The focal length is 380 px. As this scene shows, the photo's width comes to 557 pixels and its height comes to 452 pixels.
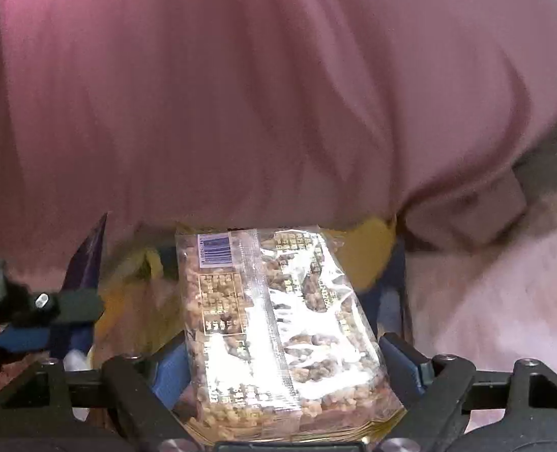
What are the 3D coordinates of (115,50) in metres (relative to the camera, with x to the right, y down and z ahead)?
(-0.252, -0.273, 0.503)

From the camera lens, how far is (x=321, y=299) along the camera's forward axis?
5.41 inches

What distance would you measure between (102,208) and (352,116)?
453 mm

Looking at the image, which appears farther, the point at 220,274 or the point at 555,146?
the point at 555,146

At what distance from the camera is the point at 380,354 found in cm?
11.5

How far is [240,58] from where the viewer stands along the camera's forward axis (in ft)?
1.457

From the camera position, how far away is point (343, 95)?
365 mm

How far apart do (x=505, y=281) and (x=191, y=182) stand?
0.428 m

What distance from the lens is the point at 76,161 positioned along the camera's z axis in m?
0.590

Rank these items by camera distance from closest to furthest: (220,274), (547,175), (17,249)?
1. (220,274)
2. (547,175)
3. (17,249)

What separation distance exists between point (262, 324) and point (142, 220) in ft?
1.423

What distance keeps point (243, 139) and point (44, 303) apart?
38.4 cm

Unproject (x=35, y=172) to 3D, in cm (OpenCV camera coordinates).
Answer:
(-46.0, -10.7, 60.9)

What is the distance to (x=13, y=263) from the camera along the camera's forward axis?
515mm

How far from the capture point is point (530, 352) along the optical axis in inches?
8.85

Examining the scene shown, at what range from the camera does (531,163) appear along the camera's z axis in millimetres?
422

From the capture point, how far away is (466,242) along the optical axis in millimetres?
389

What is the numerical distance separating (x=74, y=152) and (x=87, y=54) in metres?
0.172

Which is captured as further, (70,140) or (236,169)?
(70,140)

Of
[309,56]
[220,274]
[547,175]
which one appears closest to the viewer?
[220,274]

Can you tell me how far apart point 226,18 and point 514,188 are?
413 millimetres

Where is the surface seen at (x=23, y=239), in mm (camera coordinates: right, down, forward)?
(-510, 20, 634)

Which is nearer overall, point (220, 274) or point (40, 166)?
point (220, 274)
